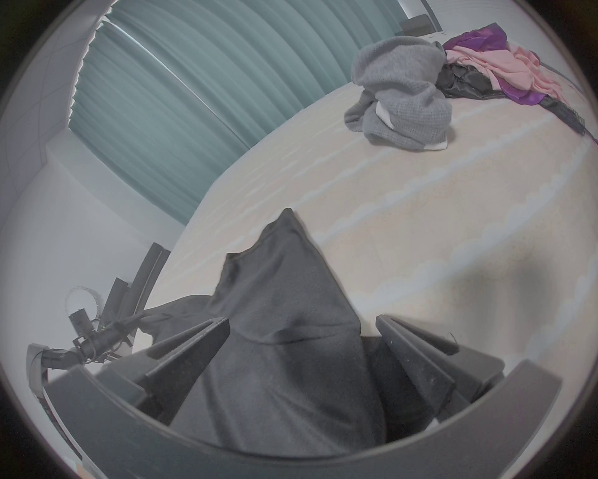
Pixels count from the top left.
Is the spot at (296, 160) or the spot at (192, 204) the nearer one?
Answer:
Pretty sure it's the spot at (296, 160).
What's the range from the camera to the spot at (429, 122)? Roughly is fine.
Answer:
Its depth is about 11 centimetres.
What's the depth of the spot at (365, 124) in this frame? Roughly is fine.
Answer:
About 18 centimetres.
How much distance separates the camera from the spot at (353, 298)? Roughly is fine.
Answer:
Depth: 11 centimetres.
Find the depth of the spot at (403, 139). Roughly is fine.
Answer:
About 14 centimetres from the camera.
How far back from the lens is the spot at (157, 215)? Roughly is fine.
Answer:
I'd say 184 centimetres.
